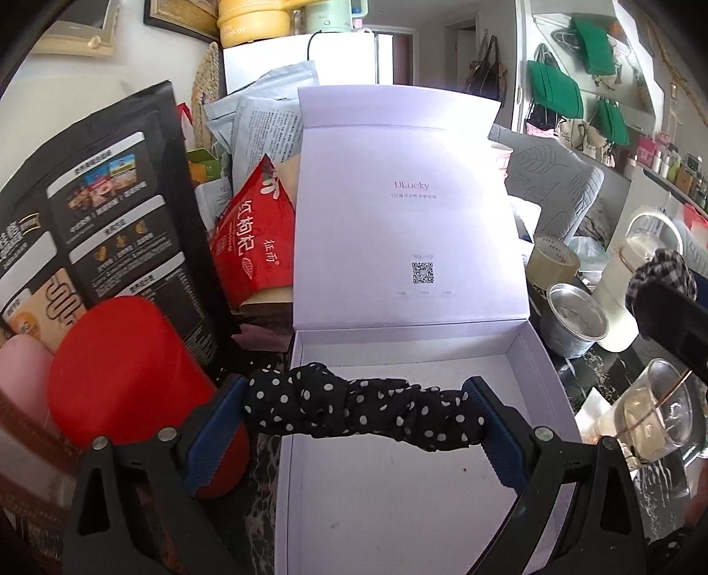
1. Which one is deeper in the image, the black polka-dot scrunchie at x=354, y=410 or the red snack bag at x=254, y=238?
The red snack bag.
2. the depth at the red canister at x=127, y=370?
8.9 cm.
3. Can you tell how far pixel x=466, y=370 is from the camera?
24.9 cm.
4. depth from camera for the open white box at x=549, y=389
18.2 cm.
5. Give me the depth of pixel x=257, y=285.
22.7 cm.
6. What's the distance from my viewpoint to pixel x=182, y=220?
17.0 cm.
